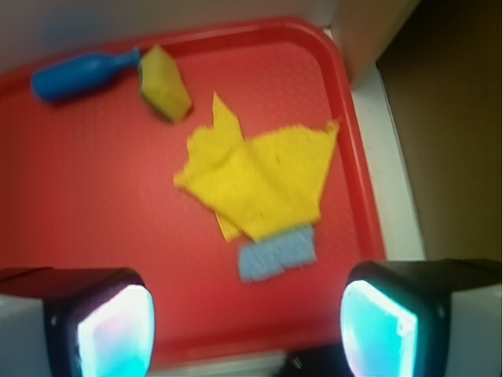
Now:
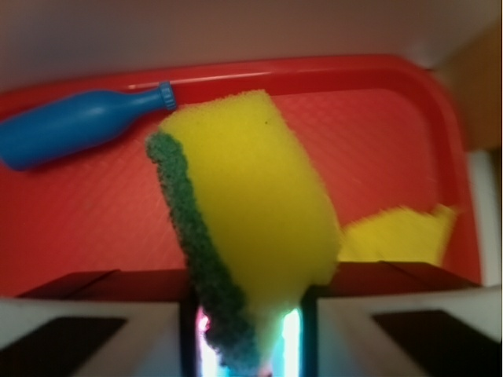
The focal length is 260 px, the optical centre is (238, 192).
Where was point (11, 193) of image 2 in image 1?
[43, 124]
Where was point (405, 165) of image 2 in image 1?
[300, 95]
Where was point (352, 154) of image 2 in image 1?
[260, 89]
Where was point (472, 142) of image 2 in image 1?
[358, 76]
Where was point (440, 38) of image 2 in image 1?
out of view
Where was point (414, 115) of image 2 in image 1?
[310, 61]
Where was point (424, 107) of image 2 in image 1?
[319, 54]
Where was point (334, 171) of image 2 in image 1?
[246, 101]
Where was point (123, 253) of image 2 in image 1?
[108, 156]
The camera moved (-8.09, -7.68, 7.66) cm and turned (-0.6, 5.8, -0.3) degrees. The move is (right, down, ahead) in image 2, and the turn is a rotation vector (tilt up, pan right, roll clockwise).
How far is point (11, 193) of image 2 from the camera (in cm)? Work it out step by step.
Same point in image 1: (43, 124)
Lens distortion: too large to triangulate
Depth by eye ≈ 16.0 cm
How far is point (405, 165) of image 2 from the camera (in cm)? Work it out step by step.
Same point in image 1: (300, 95)
Lens distortion: small
Without the rotation = (300, 95) rotated by (0.6, -5.8, 0.3) degrees = (273, 94)
Disparity in x = 273 − 405 = -132 px
Pixels from centre = 273 − 238 = 35 px
Depth = (focal length × move right − pixels from centre × move ahead) ÷ disparity = (260 × (-8.09) − 35 × 7.66) ÷ (-132) = (-2103.4 − 268.1) ÷ (-132) = -2371.5 ÷ (-132) = 18.0 cm
